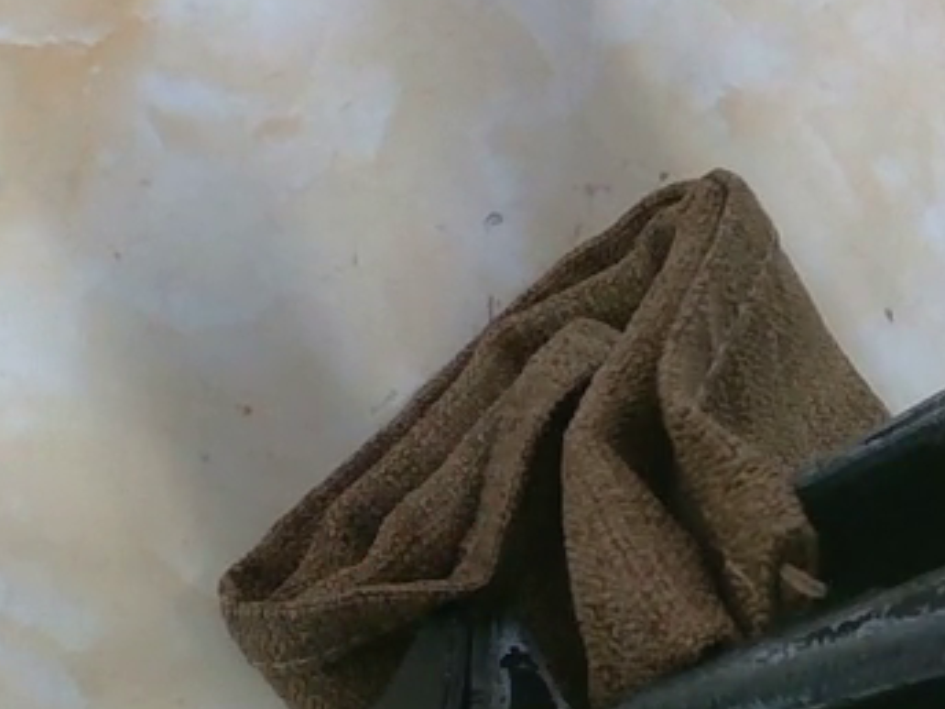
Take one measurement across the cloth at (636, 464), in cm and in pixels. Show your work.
Real span ≈ 8.3 cm
Edges: (292, 707), (825, 332)
Span in pixels = √((825 − 292)² + (707 − 332)²) = 652 px
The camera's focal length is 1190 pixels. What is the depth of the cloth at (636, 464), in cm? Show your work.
Distance = focal length × real span / span in pixels = 1190 × 8.3 / 652 = 15.1 cm
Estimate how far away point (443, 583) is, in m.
0.14
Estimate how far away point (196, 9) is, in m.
0.15
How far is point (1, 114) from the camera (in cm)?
14.3
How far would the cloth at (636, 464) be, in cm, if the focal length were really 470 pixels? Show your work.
Distance = focal length × real span / span in pixels = 470 × 8.3 / 652 = 6.0 cm
